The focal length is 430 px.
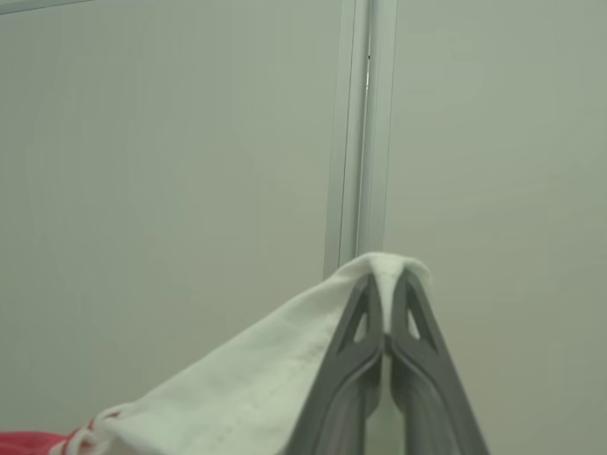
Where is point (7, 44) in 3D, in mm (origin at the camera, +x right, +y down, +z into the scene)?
(-510, -319, 838)

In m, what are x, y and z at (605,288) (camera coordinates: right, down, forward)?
(0.319, 0.065, 0.410)

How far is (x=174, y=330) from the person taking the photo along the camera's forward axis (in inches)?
24.02

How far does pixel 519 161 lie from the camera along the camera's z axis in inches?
18.55

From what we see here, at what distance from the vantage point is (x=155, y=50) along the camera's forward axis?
0.712 m

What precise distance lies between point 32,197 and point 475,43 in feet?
2.282

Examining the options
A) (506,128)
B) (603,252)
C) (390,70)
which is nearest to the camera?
(603,252)

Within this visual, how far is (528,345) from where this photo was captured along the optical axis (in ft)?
1.420

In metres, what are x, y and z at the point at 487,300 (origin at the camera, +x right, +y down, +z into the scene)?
(0.206, 0.083, 0.459)

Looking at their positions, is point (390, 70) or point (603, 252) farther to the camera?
point (390, 70)

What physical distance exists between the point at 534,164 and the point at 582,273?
13.5cm

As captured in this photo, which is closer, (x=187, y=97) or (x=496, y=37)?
(x=496, y=37)

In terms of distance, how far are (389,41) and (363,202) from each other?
216 millimetres

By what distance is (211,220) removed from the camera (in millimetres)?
619

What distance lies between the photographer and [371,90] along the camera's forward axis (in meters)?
0.562

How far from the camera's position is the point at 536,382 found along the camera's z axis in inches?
16.61

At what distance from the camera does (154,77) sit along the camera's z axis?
70.3 centimetres

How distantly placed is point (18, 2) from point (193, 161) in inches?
19.61

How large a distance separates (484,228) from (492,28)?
10.07 inches

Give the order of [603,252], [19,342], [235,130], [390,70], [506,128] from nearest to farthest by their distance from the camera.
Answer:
[603,252], [506,128], [390,70], [235,130], [19,342]

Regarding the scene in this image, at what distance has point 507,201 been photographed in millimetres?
469

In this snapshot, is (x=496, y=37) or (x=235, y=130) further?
(x=235, y=130)

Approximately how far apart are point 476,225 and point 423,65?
220 millimetres
